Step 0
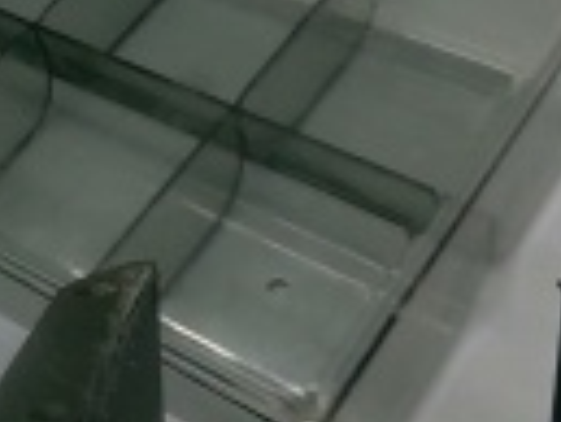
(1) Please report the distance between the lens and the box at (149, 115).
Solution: 0.23 meters
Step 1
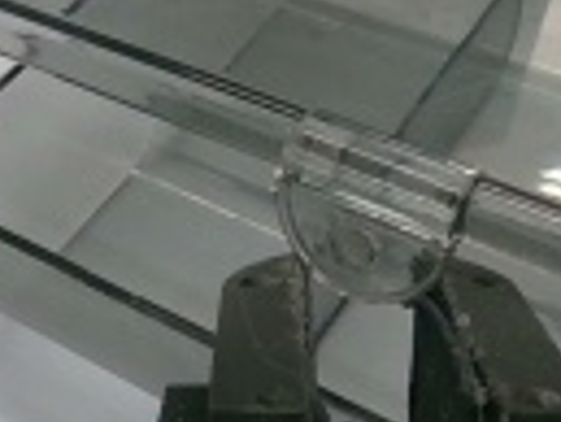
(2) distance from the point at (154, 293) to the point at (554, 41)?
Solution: 0.10 meters
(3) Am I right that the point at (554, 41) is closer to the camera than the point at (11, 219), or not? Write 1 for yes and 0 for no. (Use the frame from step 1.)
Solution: 0
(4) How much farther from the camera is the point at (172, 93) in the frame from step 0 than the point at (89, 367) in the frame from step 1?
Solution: 0.03 meters
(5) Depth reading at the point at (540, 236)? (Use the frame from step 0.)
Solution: 0.21 meters
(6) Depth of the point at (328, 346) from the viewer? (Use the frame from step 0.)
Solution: 0.19 meters
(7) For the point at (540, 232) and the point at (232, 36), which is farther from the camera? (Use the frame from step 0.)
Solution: The point at (232, 36)
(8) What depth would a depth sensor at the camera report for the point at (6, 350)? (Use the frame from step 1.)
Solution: 0.19 meters
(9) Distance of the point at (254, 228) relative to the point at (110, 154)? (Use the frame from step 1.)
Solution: 0.03 meters
